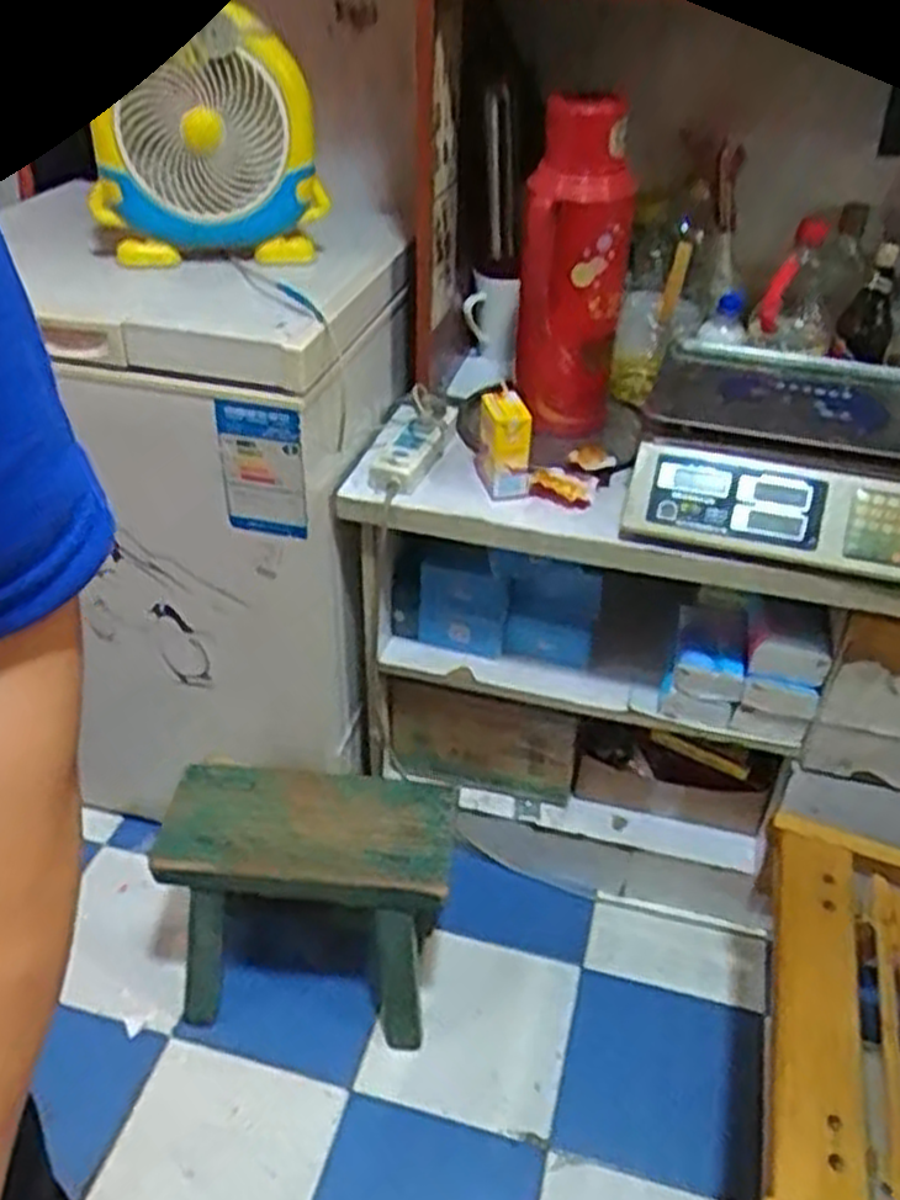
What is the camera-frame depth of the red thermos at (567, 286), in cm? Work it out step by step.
Edges: (589, 95), (559, 437)
Physical size parallel to the image plane ≈ 41.0 cm
Size in the image = √((589 − 559)² + (437 − 95)²) = 343 px
Focal length ≈ 960 px
Depth = focal length × physical size / size in the image = 960 × 41.0 / 343 = 114.8 cm
